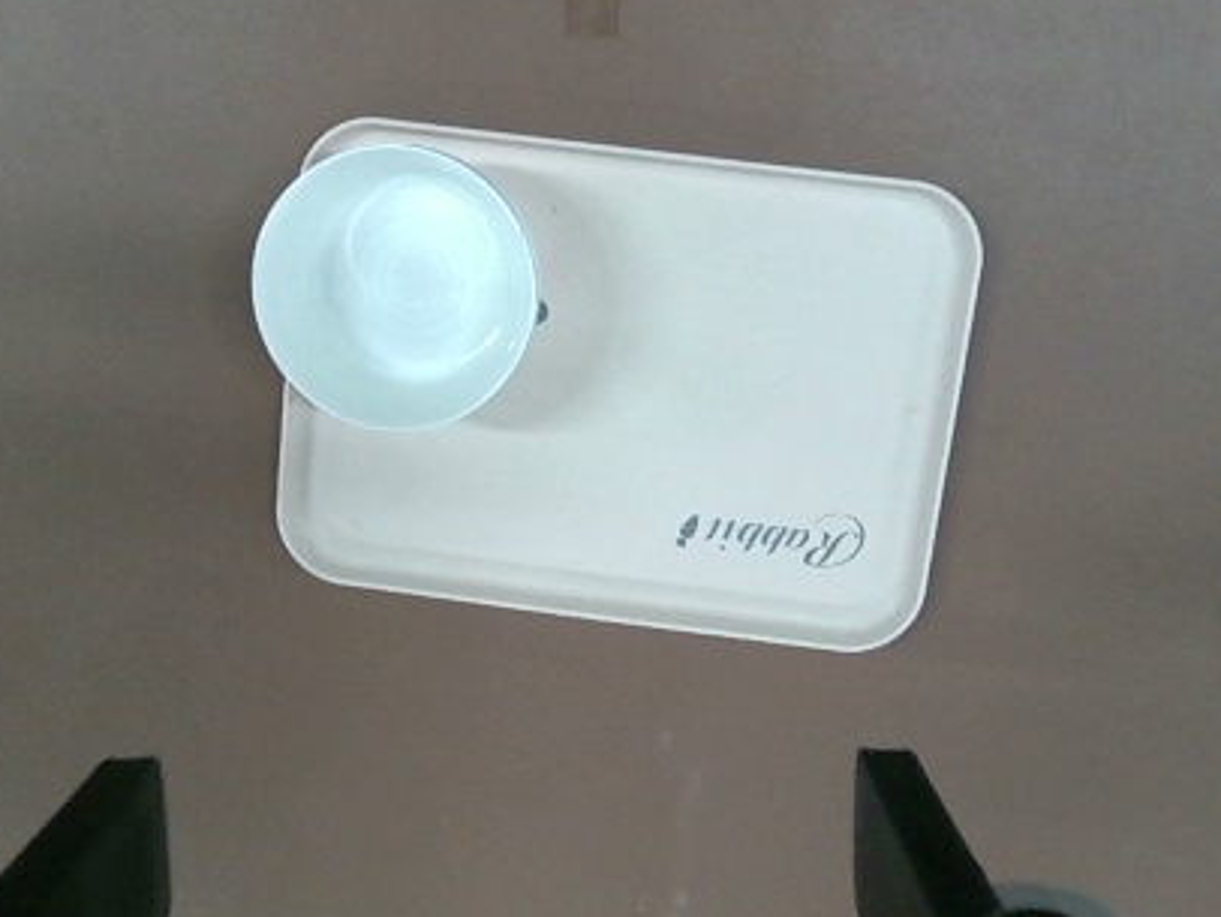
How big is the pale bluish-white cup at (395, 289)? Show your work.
Real size ≈ 12.0 cm
Endpoints: (395, 145), (395, 428)
Size in the image = 428 − 145 = 283 px
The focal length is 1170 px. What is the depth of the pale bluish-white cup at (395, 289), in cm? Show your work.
Depth = focal length × real size / size in the image = 1170 × 12.0 / 283 = 49.6 cm
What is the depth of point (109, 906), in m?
0.133
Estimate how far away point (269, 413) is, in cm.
55.4
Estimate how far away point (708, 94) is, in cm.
51.7
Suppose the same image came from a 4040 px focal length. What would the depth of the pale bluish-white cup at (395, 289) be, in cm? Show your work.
Depth = focal length × real size / size in the image = 4040 × 12.0 / 283 = 171.3 cm
